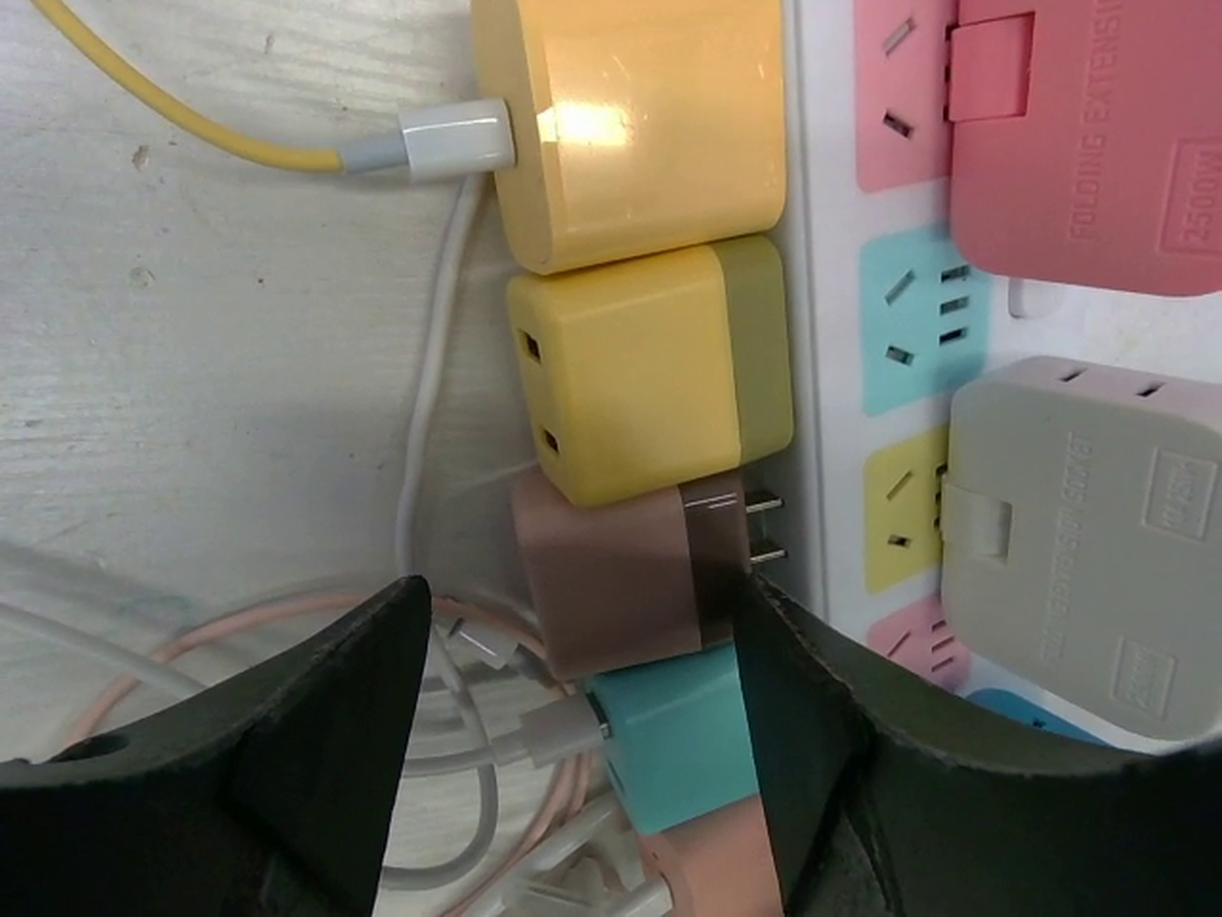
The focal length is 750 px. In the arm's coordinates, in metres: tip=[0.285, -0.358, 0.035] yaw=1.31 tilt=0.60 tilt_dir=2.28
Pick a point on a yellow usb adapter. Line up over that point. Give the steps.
Yellow usb adapter: pixel (652, 358)
Spot straight below the gripper: (582, 587)
Offset right in the picture ~ 0.009 m
Offset up in the picture ~ 0.048 m
Picture right, in the arm's axes = (cos(yaw), sin(yaw)) = (cos(1.31), sin(1.31)) = (0.258, 0.966)
Picture up, in the arm's axes = (-sin(yaw), cos(yaw)) = (-0.966, 0.258)
Move = offset right * picture right + offset up * picture up = 0.009 * (0.258, 0.966) + 0.048 * (-0.966, 0.258) = (-0.044, 0.021) m
Goal = tip + move = (0.285, -0.358) + (-0.044, 0.021) = (0.241, -0.337) m
Distance to move = sqrt((-0.044)**2 + 0.021**2) = 0.049 m
Lined up already (within 0.02 m)? 0.049 >= 0.02, so no
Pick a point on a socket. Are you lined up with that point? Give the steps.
Socket: pixel (923, 295)
Spot straight below the gripper: (582, 587)
Offset right in the picture ~ 0.064 m
Offset up in the picture ~ 0.056 m
Picture right, in the arm's axes = (cos(yaw), sin(yaw)) = (cos(1.31), sin(1.31)) = (0.258, 0.966)
Picture up, in the arm's axes = (-sin(yaw), cos(yaw)) = (-0.966, 0.258)
Move = offset right * picture right + offset up * picture up = 0.064 * (0.258, 0.966) + 0.056 * (-0.966, 0.258) = (-0.038, 0.076) m
Goal = tip + move = (0.285, -0.358) + (-0.038, 0.076) = (0.247, -0.282) m
Distance to move = sqrt((-0.038)**2 + 0.076**2) = 0.085 m
Lined up (within 0.02 m)? 0.085 >= 0.02, so no
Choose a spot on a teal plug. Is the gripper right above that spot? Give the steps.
Teal plug: pixel (680, 763)
Spot straight below the gripper: (582, 587)
Offset right in the picture ~ 0.019 m
Offset up in the picture ~ -0.043 m
Picture right, in the arm's axes = (cos(yaw), sin(yaw)) = (cos(1.31), sin(1.31)) = (0.258, 0.966)
Picture up, in the arm's axes = (-sin(yaw), cos(yaw)) = (-0.966, 0.258)
Move = offset right * picture right + offset up * picture up = 0.019 * (0.258, 0.966) + (-0.043) * (-0.966, 0.258) = (0.046, 0.007) m
Goal = tip + move = (0.285, -0.358) + (0.046, 0.007) = (0.331, -0.351) m
Distance to move = sqrt(0.046**2 + 0.007**2) = 0.047 m
Lined up (within 0.02 m)? 0.047 >= 0.02, so no
